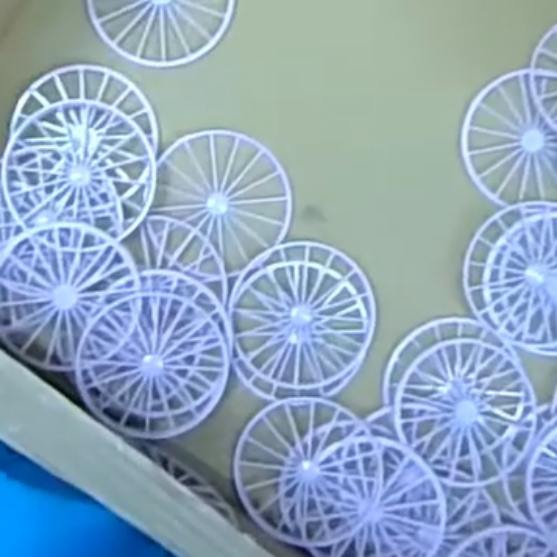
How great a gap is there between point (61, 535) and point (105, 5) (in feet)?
0.572

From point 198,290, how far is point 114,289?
0.029 metres

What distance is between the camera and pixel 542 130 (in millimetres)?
329

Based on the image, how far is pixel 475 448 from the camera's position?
0.332 m

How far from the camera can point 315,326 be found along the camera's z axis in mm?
325

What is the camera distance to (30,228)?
30.5cm

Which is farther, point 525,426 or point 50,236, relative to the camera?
point 525,426

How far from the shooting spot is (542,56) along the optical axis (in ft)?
1.080

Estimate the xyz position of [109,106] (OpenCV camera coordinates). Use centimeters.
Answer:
(-5.8, -5.9, 30.8)

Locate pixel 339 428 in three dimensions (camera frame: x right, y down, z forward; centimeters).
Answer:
(2.1, 5.2, 32.7)

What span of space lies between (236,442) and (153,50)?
0.462 ft

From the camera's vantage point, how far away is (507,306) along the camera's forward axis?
13.08 inches

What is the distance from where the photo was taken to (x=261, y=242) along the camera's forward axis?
1.052 feet

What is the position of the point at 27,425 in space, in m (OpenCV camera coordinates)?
(-0.072, 0.042, 0.261)

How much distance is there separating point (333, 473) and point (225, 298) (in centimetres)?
7.2

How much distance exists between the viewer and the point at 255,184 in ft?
1.050

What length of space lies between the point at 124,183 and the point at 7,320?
0.062 meters

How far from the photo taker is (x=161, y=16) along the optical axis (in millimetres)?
311

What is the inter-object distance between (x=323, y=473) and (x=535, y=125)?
0.144m
